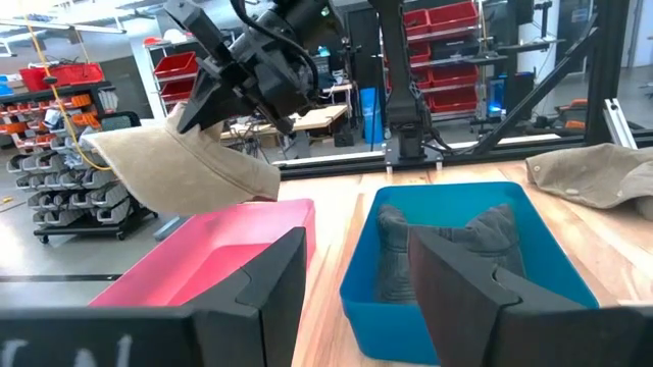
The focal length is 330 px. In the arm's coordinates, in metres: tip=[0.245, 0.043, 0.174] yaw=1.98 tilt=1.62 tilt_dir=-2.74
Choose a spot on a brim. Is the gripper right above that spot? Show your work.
Brim: pixel (173, 163)
Going straight down, the gripper lands: below the image
Offset right in the image ≈ -0.179 m
Offset up in the image ≈ 0.242 m
Image right, in the arm's axes = (cos(yaw), sin(yaw)) = (cos(1.98), sin(1.98)) = (-0.398, 0.917)
Image up, in the arm's axes = (-sin(yaw), cos(yaw)) = (-0.917, -0.398)
Move = offset right * image right + offset up * image up = -0.179 * (-0.398, 0.917) + 0.242 * (-0.917, -0.398) = (-0.151, -0.260) m
Target = tip + move = (0.245, 0.043) + (-0.151, -0.260) = (0.094, -0.217) m
Distance to move = sqrt((-0.151)^2 + (-0.260)^2) = 0.301 m
Lined up (within 0.02 m)? 0.301 >= 0.02, so no
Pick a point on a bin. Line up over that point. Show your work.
Bin: pixel (214, 260)
Going straight down, the gripper lands: below the image
Offset right in the image ≈ -0.214 m
Offset up in the image ≈ 0.350 m
Image right, in the arm's axes = (cos(yaw), sin(yaw)) = (cos(1.98), sin(1.98)) = (-0.398, 0.917)
Image up, in the arm's axes = (-sin(yaw), cos(yaw)) = (-0.917, -0.398)
Move = offset right * image right + offset up * image up = -0.214 * (-0.398, 0.917) + 0.350 * (-0.917, -0.398) = (-0.236, -0.336) m
Target = tip + move = (0.245, 0.043) + (-0.236, -0.336) = (0.009, -0.293) m
Distance to move = sqrt((-0.236)^2 + (-0.336)^2) = 0.411 m
Lined up before moving (within 0.02 m)? 0.411 >= 0.02, so no
